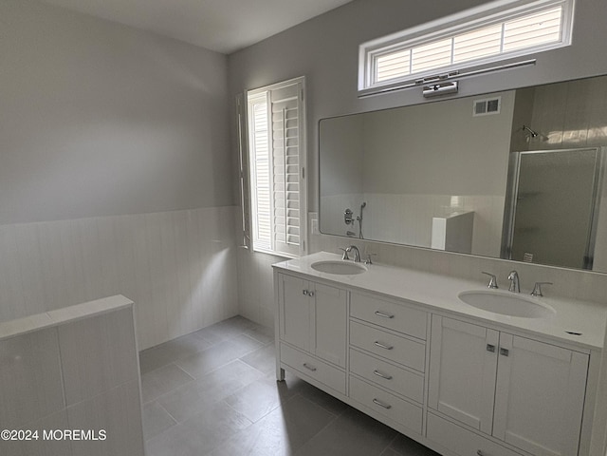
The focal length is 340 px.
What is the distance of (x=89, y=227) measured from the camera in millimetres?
2549

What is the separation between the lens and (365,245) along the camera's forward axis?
2443 mm

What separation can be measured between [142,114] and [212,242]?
1.30 metres

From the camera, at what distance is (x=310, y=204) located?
8.99 feet

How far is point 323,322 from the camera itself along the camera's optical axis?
2086 mm

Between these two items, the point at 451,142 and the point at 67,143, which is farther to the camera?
the point at 67,143

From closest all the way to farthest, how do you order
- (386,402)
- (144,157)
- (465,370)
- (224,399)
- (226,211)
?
1. (465,370)
2. (386,402)
3. (224,399)
4. (144,157)
5. (226,211)

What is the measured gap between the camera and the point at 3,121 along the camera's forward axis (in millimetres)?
2133

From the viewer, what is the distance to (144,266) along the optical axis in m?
2.88

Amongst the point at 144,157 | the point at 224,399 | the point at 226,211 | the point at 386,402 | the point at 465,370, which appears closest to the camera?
the point at 465,370

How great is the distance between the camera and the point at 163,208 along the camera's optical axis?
2955 millimetres

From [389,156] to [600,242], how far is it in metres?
1.21

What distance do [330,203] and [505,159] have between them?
1214mm

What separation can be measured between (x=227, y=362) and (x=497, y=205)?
2245mm

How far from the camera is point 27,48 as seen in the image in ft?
7.18

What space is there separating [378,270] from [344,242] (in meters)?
0.45

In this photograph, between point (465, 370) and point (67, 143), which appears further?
point (67, 143)

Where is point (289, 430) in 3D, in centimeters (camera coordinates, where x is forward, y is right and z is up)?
(197, -8, -119)

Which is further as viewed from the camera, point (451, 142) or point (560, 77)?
point (451, 142)

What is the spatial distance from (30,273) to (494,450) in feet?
9.60

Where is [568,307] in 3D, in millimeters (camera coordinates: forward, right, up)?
(1548, 1223, -366)

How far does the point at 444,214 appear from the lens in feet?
6.69

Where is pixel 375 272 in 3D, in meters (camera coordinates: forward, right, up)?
(2.15, 0.46, -0.28)
